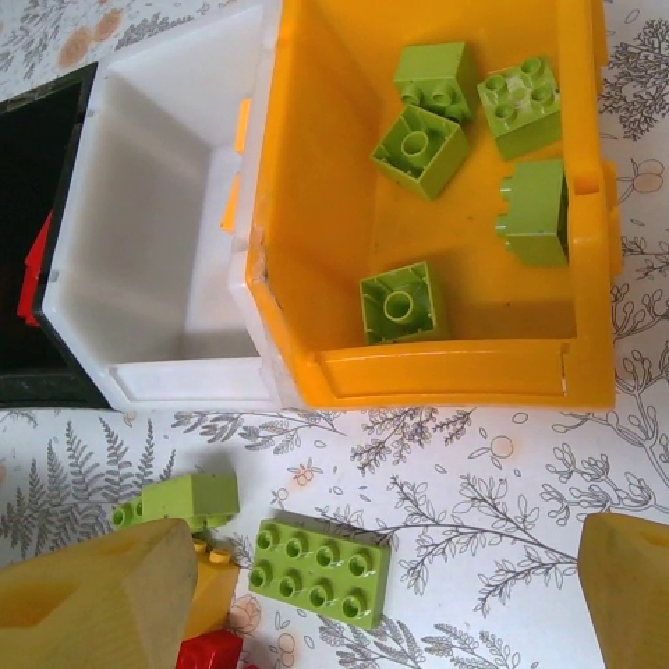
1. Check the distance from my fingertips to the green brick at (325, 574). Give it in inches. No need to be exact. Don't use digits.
six inches
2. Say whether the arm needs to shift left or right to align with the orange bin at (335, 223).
left
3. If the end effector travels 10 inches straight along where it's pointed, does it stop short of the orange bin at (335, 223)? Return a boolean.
false
